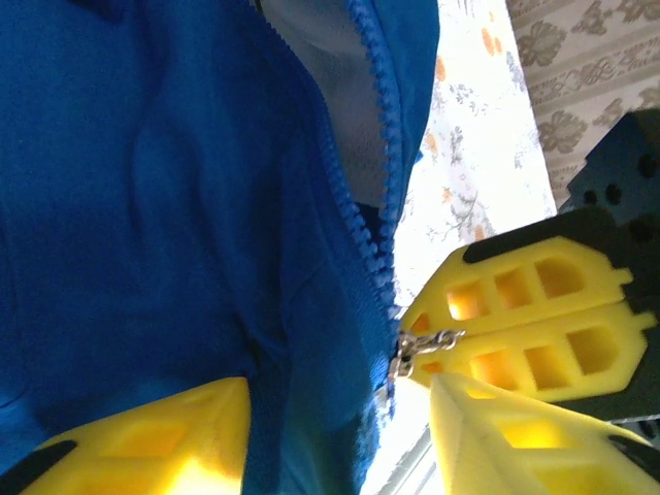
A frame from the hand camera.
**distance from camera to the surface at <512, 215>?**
0.460 m.

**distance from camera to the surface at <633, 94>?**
0.564 m.

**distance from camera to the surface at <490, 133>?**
0.449 m.

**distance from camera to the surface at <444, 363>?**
0.107 m.

